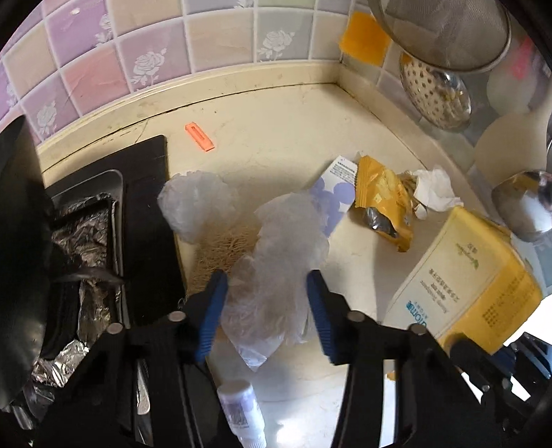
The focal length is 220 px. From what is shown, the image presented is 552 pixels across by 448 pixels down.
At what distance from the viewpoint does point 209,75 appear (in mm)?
275

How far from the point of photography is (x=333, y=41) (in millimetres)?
286

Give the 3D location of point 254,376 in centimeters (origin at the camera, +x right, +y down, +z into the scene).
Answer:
(-1.5, 11.9, 13.8)

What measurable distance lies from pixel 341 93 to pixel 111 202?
41.5 cm

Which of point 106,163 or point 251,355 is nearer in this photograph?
point 251,355

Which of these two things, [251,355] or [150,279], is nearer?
[251,355]

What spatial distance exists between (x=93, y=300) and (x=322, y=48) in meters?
0.497

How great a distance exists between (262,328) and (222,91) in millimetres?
351

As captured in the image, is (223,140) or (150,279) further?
(223,140)

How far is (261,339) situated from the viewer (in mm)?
120

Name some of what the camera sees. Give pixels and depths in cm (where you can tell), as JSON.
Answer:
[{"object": "foil-lined stove", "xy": [85, 241], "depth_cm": 15.5}, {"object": "crumpled clear plastic bag", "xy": [284, 247]}, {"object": "yellow snack wrapper", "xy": [384, 202], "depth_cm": 17.5}, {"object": "strainer", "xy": [444, 24]}, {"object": "orange strip", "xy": [199, 136], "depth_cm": 25.6}, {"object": "cream counter", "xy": [290, 127], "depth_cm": 27.8}]

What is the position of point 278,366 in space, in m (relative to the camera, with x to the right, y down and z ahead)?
(0.003, 0.112, 0.144)

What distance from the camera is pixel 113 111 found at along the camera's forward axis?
0.748 feet

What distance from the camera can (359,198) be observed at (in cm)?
17.7

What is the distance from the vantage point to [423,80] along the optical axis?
0.574ft

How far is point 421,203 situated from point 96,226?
0.356 metres

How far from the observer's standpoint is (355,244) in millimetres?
201

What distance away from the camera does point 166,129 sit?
0.262 metres
